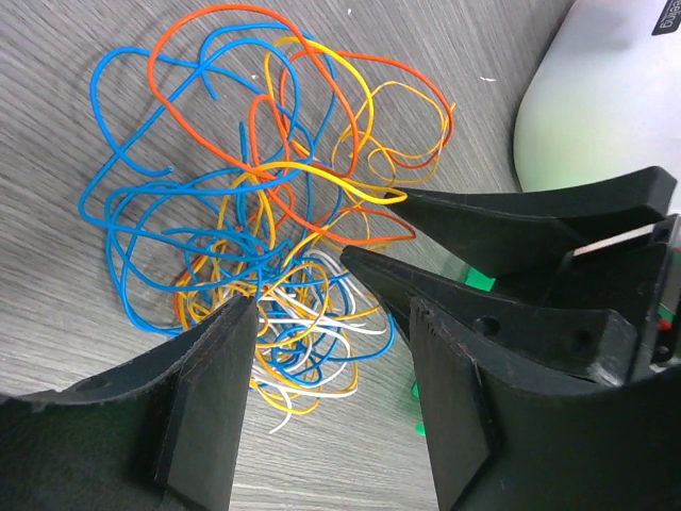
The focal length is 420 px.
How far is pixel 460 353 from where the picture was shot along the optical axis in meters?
0.09

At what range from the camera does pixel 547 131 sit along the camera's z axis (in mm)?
348

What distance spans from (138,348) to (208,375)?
0.360ft

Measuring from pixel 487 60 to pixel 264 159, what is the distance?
223mm

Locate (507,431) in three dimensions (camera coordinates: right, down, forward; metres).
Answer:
(0.027, 0.028, 0.067)

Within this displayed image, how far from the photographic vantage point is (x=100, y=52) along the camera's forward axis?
15.2 cm

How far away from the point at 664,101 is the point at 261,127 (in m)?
0.28

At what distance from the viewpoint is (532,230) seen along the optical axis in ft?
0.60

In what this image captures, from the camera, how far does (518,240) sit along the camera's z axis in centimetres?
19.2

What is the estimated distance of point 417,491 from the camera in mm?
411

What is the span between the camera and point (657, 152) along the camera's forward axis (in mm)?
287

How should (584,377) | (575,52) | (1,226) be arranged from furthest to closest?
(575,52)
(1,226)
(584,377)

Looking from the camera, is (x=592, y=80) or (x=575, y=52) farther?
(x=575, y=52)

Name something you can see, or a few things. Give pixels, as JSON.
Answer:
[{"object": "cables", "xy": [266, 245]}]

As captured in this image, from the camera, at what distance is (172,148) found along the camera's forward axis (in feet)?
0.58

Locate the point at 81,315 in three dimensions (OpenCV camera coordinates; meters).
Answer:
(-0.105, 0.023, 0.166)

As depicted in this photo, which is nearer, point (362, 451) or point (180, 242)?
point (180, 242)

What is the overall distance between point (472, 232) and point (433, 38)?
0.15 metres
